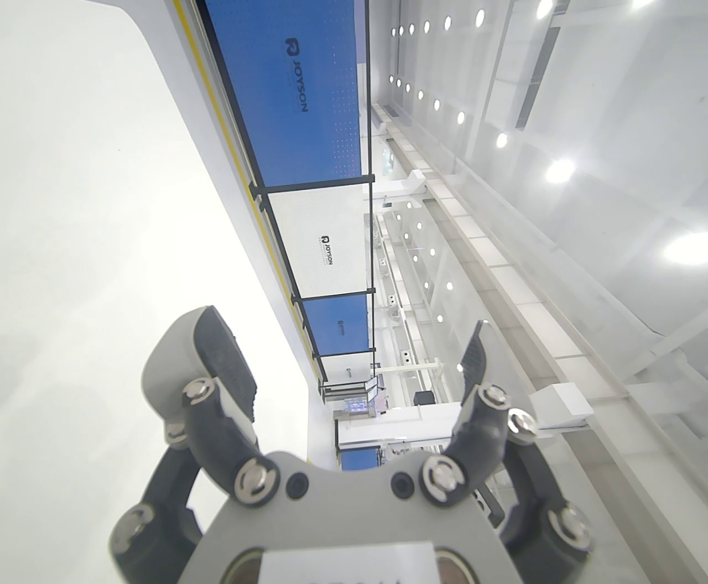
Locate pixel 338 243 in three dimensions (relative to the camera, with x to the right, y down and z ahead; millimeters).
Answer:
(-101, -665, 2567)

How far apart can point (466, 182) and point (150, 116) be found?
6.552 meters

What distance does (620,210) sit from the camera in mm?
2953

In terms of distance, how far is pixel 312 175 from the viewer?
2.157 metres

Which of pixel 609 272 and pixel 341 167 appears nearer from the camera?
pixel 341 167

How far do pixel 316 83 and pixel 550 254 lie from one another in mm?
4148

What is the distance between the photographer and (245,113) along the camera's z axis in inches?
73.12

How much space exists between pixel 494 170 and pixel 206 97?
5.111 metres

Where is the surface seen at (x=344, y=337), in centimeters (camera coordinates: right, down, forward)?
(-6.1, 40.9, 355.6)

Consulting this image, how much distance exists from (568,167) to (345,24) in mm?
3704

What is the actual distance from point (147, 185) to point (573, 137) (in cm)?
505.6

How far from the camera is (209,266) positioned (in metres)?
0.381

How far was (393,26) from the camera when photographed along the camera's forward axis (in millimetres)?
7546

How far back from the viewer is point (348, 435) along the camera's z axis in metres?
4.568

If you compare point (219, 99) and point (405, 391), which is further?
point (405, 391)

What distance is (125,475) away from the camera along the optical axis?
0.704 feet

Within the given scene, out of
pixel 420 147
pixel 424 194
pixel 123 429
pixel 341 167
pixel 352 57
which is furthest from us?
pixel 420 147

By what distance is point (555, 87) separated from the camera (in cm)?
348.7

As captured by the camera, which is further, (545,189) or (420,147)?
(420,147)

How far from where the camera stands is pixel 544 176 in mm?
3866

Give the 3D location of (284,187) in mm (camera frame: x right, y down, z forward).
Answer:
(-571, -1065, 2200)

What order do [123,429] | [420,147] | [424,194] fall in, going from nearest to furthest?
[123,429]
[424,194]
[420,147]

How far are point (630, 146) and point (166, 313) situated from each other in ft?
15.245
